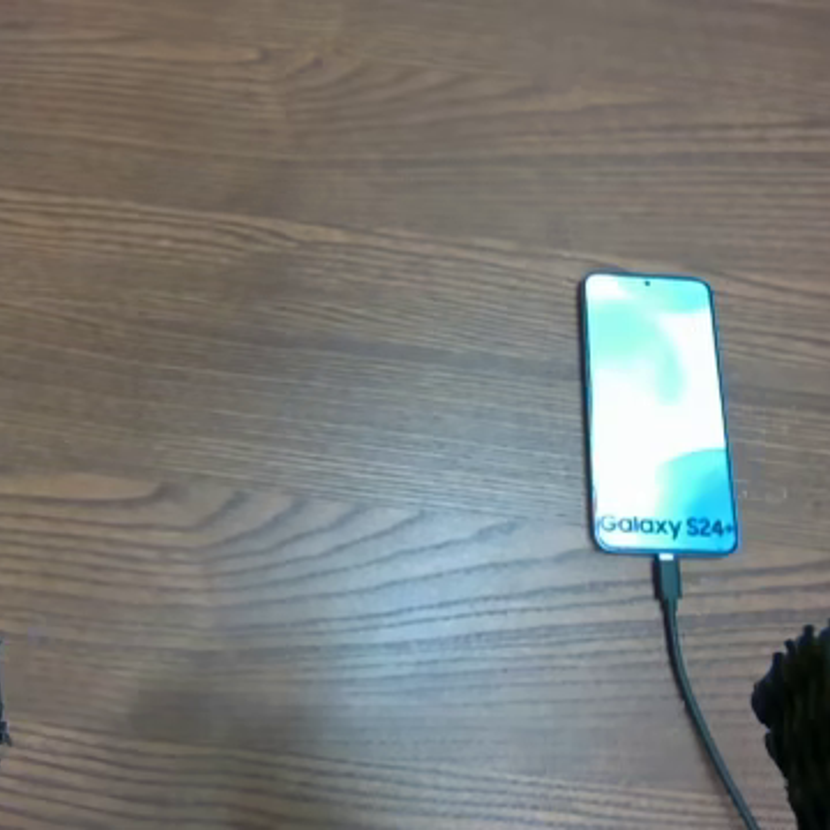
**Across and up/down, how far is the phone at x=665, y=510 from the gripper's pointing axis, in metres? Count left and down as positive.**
-0.157, 0.141

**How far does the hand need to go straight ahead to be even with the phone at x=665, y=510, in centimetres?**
25.5

